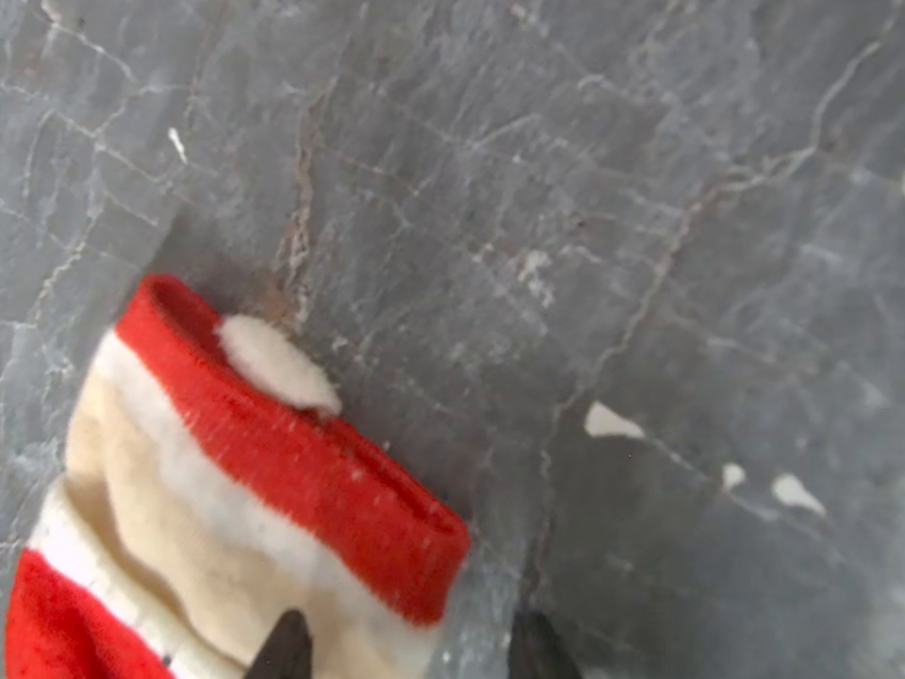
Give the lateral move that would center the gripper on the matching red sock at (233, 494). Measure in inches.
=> Left by 1.2 in.
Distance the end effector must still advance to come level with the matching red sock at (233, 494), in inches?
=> 0.5 in.
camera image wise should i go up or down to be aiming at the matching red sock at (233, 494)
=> Up.
